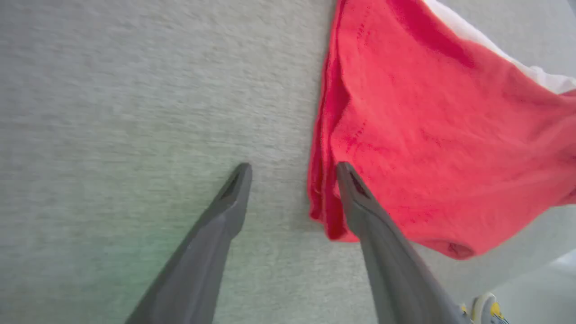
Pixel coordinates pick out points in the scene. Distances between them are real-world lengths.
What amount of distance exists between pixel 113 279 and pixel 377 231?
104 millimetres

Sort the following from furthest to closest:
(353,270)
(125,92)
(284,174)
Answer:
(353,270), (284,174), (125,92)

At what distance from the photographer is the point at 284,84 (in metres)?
0.105

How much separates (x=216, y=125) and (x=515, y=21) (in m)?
0.281

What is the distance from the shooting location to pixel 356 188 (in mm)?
89

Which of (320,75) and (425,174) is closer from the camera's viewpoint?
(320,75)

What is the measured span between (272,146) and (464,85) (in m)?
0.153

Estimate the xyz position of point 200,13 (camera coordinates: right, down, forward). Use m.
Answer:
(-0.036, -0.059, 0.091)

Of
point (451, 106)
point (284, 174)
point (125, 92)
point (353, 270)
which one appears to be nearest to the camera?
point (125, 92)

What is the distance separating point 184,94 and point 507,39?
270 millimetres

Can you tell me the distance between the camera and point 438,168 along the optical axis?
15.5 cm

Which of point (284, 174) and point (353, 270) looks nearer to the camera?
point (284, 174)

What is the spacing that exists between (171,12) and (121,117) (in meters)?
0.047

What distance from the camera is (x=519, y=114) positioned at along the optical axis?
176 mm

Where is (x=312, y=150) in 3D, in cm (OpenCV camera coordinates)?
(1.3, -0.2, 11.2)

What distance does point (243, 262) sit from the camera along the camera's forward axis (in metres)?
0.105

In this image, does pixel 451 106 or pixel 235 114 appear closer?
pixel 235 114

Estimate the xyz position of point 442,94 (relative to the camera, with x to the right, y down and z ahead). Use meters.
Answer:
(0.109, -0.041, 0.151)

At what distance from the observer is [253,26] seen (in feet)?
0.324

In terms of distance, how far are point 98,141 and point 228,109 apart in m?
0.050

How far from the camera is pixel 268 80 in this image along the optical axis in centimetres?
10.2

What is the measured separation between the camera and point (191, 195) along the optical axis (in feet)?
0.306

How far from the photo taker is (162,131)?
0.088m
